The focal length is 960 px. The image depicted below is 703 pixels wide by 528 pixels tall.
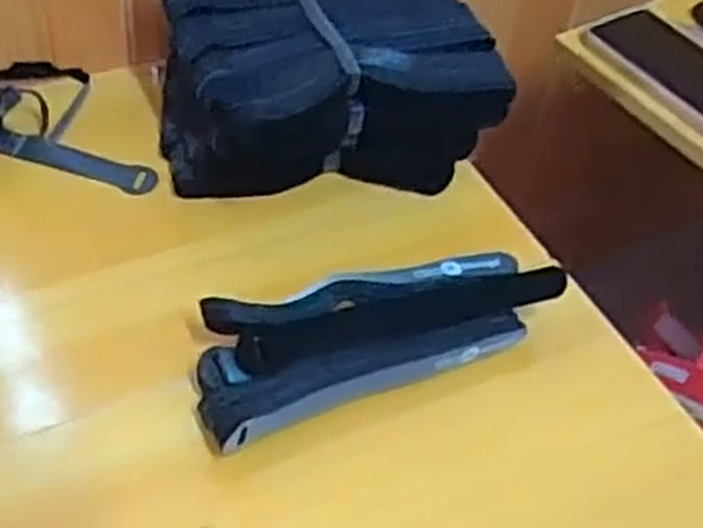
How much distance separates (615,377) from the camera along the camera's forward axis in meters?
0.579

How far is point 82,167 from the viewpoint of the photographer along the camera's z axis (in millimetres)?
666

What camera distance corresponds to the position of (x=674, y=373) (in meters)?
0.885

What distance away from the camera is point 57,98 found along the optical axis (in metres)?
0.703

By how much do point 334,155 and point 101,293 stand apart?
19.6cm

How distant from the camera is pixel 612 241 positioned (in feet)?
3.083

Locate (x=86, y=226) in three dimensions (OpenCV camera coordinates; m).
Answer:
(-0.178, -0.025, 0.641)

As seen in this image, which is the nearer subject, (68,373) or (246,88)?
(68,373)

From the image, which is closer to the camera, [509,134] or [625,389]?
[625,389]

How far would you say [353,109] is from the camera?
2.071ft

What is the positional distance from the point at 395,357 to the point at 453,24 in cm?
24.3

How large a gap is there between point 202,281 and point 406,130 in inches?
6.60

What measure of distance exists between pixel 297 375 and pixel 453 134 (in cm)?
21.8

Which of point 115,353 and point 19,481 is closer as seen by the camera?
point 19,481

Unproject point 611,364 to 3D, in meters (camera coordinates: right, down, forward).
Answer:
(0.155, 0.060, 0.588)

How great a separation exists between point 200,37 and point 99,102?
0.137 meters

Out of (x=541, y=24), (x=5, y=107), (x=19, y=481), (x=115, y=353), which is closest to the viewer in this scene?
(x=19, y=481)

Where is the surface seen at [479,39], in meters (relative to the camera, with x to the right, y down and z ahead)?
(0.085, -0.150, 0.649)

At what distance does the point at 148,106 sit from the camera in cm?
71.0

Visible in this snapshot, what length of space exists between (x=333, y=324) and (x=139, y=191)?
0.190 meters

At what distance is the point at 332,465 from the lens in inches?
21.29

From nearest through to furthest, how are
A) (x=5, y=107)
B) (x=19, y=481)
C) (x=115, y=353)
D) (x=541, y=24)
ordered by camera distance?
(x=19, y=481), (x=115, y=353), (x=5, y=107), (x=541, y=24)

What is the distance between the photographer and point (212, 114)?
0.615m
